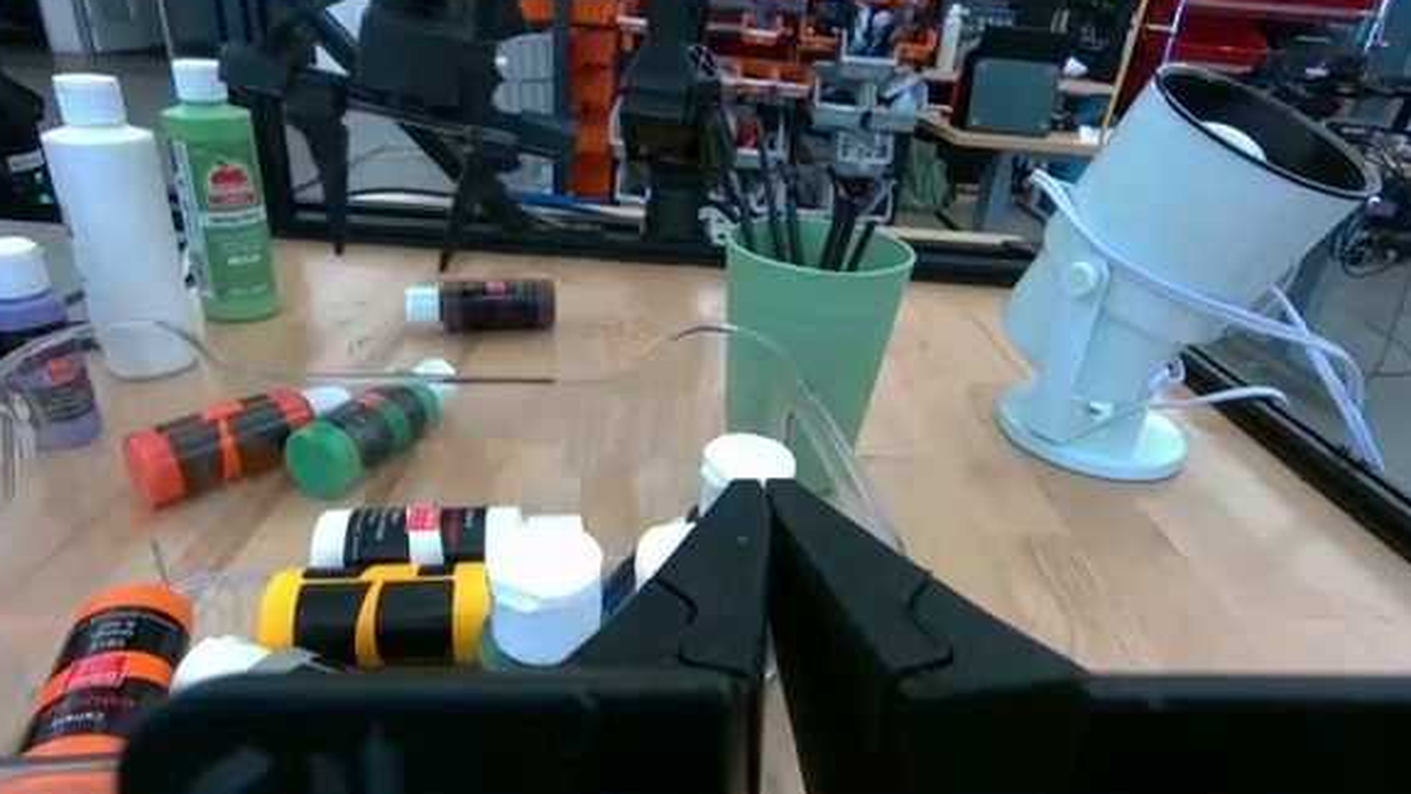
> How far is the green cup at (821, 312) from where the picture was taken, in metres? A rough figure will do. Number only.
0.34
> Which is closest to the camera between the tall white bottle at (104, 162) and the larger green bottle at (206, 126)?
tall white bottle
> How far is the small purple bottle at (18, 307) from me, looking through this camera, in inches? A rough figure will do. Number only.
14
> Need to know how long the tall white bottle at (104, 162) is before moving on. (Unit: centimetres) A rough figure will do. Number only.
16
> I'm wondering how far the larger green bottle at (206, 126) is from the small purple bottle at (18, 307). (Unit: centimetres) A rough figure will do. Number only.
17
